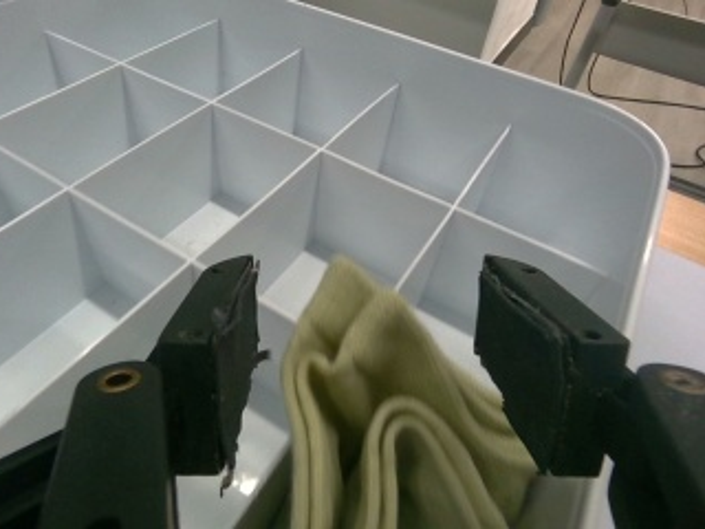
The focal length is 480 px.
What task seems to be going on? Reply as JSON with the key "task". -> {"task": "placing or picking up a green fabric item in a compartmented box"}
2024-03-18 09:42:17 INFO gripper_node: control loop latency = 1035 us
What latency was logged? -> 1035 us
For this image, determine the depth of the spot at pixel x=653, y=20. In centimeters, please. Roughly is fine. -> 127 centimeters
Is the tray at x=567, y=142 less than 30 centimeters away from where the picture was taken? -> yep
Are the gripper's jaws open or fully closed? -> Open
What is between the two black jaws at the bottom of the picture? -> It is a folded olive-green piece of fabric, possibly a sock.
